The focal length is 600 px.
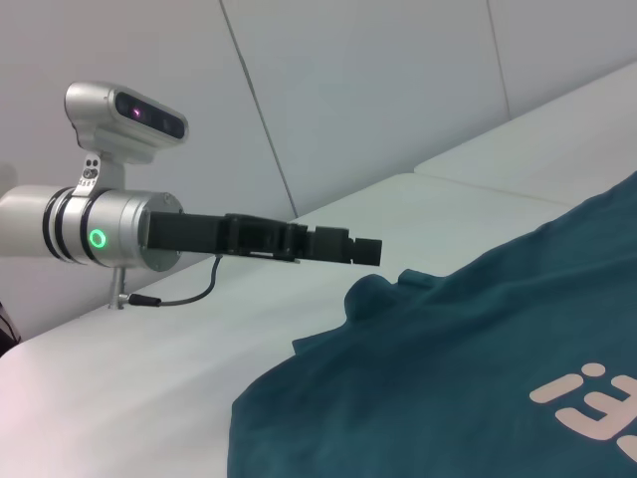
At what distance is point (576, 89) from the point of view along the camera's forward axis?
3.282 feet

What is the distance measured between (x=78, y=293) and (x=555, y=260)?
0.623m

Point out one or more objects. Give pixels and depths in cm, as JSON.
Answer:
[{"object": "shirt", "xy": [448, 377], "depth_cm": 41.0}]

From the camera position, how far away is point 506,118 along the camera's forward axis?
0.988 meters

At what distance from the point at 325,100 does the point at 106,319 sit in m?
0.429

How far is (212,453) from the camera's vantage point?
42.5 cm

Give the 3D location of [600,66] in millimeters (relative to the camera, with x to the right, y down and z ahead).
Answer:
(461, -294, 1017)

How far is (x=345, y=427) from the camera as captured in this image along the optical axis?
0.398m

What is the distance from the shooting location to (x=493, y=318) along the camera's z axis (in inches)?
17.88

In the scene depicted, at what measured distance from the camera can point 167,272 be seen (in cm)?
83.9

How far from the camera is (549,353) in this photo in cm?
40.1

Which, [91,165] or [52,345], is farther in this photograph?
[52,345]

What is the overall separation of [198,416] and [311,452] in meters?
0.124

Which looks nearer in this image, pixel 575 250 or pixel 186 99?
pixel 575 250

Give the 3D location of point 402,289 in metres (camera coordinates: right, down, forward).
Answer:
(0.071, 0.043, 0.547)

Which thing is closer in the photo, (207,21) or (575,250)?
(575,250)

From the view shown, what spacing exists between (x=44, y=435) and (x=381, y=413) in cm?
31.2

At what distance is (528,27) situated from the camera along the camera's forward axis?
94.8cm
